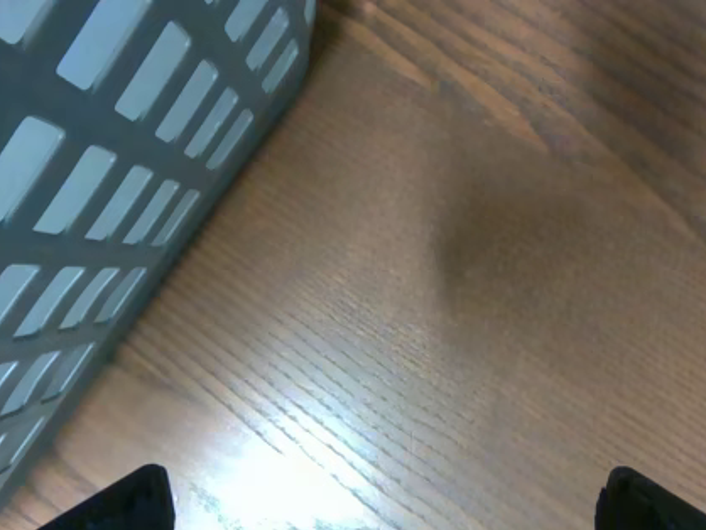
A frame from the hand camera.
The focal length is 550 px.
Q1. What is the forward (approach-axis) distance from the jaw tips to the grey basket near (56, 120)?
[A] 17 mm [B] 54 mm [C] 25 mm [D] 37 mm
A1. [B]

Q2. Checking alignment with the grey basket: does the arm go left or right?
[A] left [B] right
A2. [A]

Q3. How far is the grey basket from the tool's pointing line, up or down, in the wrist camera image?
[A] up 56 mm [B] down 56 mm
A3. [A]

